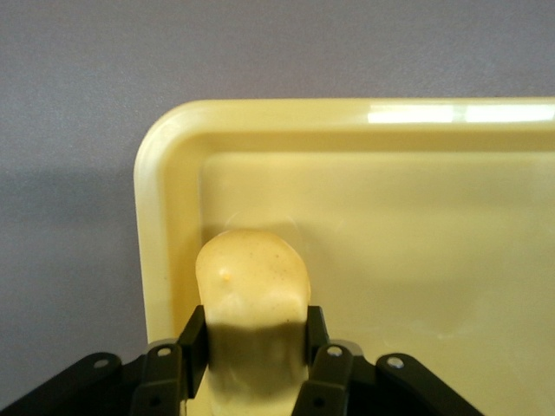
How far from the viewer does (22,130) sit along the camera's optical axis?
19.1 cm

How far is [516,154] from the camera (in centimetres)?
18.5

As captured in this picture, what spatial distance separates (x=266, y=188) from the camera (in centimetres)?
18.7

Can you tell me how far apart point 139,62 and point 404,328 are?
0.708 feet

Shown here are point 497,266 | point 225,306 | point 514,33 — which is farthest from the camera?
point 497,266

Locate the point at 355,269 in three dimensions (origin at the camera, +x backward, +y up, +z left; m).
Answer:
(-0.192, -0.033, -0.043)

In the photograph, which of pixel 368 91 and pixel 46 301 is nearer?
pixel 368 91

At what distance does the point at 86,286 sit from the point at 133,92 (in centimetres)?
12.0

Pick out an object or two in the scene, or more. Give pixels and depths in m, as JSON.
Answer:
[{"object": "potato", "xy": [252, 295], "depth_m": 0.135}]

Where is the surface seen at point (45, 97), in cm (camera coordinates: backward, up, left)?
(-18.7, 6.4, 13.2)

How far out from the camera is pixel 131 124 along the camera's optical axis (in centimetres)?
18.7

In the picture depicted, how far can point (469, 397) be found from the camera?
210 mm

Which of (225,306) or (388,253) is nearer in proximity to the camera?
(225,306)

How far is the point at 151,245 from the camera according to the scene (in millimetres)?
185

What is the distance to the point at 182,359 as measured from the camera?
4.59 inches

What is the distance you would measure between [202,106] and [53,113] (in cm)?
9.4

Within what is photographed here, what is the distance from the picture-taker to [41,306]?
0.687 ft
